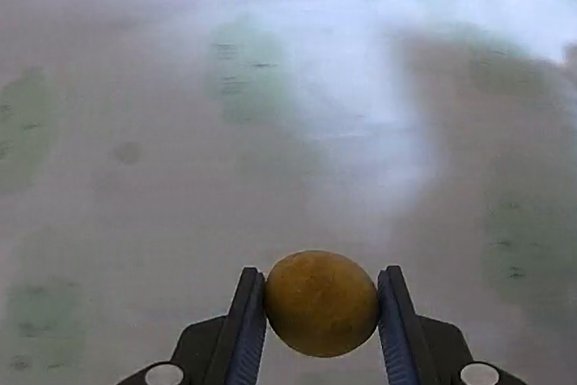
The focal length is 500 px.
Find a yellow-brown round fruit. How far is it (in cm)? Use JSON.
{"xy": [319, 301], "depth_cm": 11.1}
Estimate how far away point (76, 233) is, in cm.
19.8
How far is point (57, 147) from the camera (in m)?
0.215
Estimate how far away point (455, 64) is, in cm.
27.7
